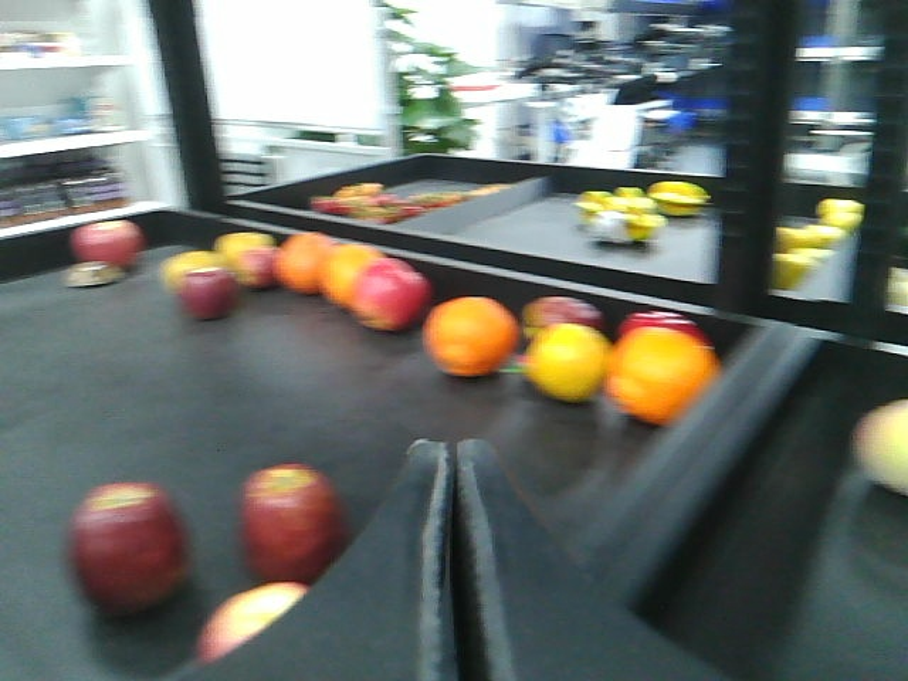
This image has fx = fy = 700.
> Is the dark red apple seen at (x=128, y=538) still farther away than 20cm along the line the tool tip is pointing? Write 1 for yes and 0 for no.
1
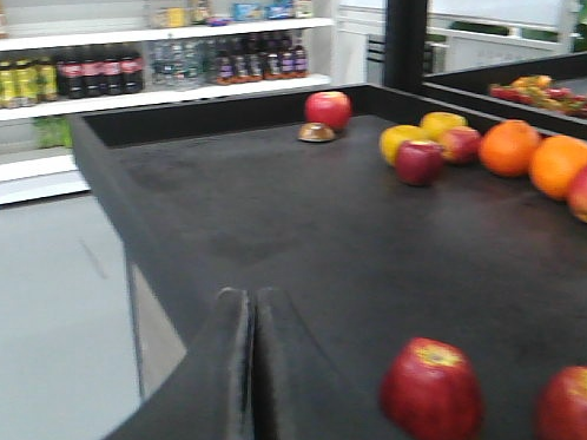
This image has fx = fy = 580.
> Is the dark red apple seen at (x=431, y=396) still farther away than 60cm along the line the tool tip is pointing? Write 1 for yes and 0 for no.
0
